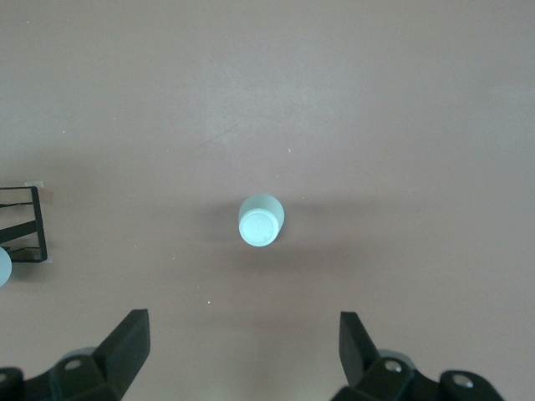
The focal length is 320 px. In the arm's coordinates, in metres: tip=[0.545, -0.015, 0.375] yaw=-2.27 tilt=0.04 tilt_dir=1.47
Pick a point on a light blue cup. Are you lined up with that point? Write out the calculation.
Light blue cup: pixel (261, 216)
Going straight down, the gripper lands at: (266, 215)
Error right in the picture ≈ -0.008 m
Error up in the picture ≈ -0.001 m
Picture right, in the arm's axes = (cos(yaw), sin(yaw)) = (cos(-2.27), sin(-2.27)) = (-0.644, -0.765)
Picture up, in the arm's axes = (-sin(yaw), cos(yaw)) = (0.765, -0.644)
Move = error right × picture right + error up × picture up = -0.008 × (-0.644, -0.765) + (-0.001) × (0.765, -0.644) = (0.004, 0.007) m
Target = tip + move = (0.545, -0.015) + (0.004, 0.007) = (0.549, -0.008) m
Length of the move = √(0.004² + 0.007²) = 0.008 m
Lined up (within 0.02 m)? 0.008 < 0.02, so yes
